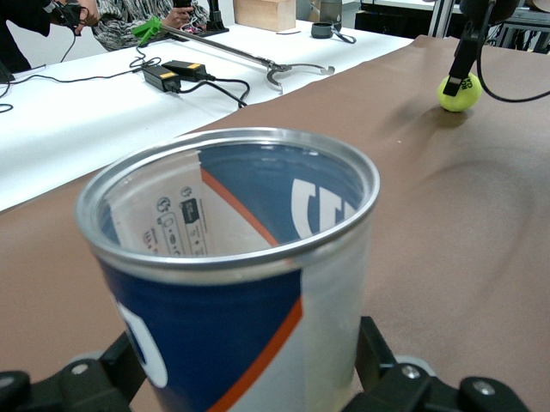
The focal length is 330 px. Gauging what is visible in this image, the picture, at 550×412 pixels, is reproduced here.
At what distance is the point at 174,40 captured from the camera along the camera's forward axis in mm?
1100

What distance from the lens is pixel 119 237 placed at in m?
0.12

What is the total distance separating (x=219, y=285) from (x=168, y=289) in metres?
0.01

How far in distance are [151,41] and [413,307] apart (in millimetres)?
1170

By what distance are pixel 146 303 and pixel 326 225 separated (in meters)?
0.08

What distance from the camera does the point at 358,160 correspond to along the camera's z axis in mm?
127

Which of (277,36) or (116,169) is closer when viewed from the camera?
(116,169)

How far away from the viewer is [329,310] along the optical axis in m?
0.10

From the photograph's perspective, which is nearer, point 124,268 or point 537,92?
point 124,268

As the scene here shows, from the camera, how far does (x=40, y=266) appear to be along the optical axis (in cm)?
34.0

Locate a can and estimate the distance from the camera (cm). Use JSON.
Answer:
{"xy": [233, 267], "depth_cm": 8.3}

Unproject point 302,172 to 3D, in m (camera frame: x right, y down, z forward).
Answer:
(0.011, -0.016, 0.146)

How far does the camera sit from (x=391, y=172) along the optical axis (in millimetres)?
453

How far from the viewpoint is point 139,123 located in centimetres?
62.7

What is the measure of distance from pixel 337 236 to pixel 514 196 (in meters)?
0.42

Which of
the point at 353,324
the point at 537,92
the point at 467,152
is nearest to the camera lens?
the point at 353,324

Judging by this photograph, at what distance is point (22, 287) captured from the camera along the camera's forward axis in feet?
1.05

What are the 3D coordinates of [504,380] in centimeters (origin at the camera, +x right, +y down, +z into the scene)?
(16.6, 12.5, 24.2)
